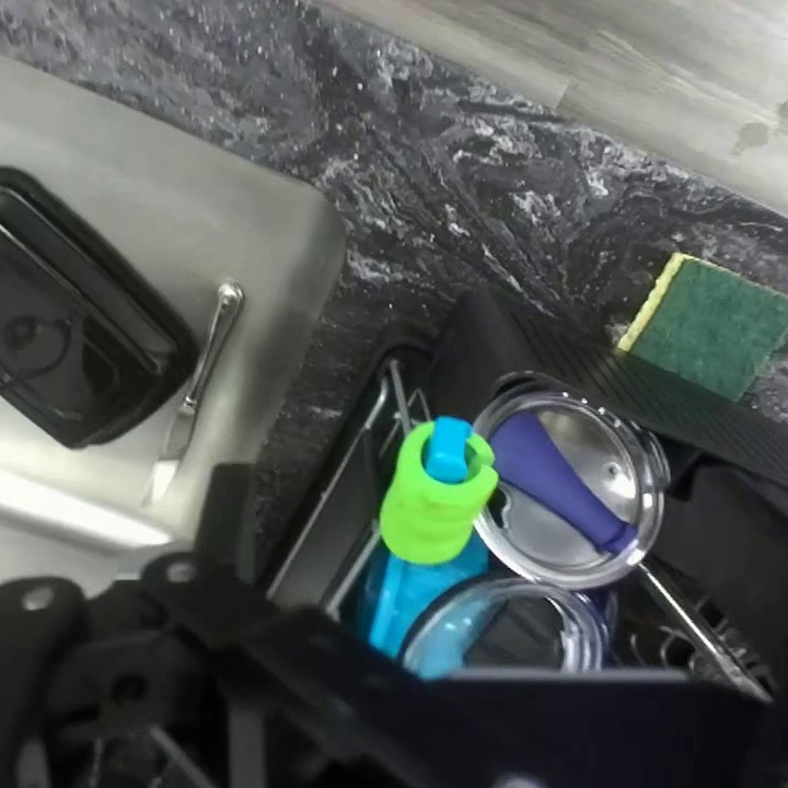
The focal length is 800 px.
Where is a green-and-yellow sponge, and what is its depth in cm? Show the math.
Position in the image: (721, 324)
Edges: (646, 299), (773, 354)
Size in pixels = sqrt((773 - 646)**2 + (354 - 299)**2) = 138 px
Physical size ~ 8.5 cm
Distance = focal length * physical size / size in pixels = 800 * 8.5 / 138 = 49.3 cm
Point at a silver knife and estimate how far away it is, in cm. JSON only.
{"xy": [212, 343], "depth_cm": 63.7}
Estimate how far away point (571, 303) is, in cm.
48.5
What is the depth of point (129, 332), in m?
0.594
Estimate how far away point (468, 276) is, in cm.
47.5
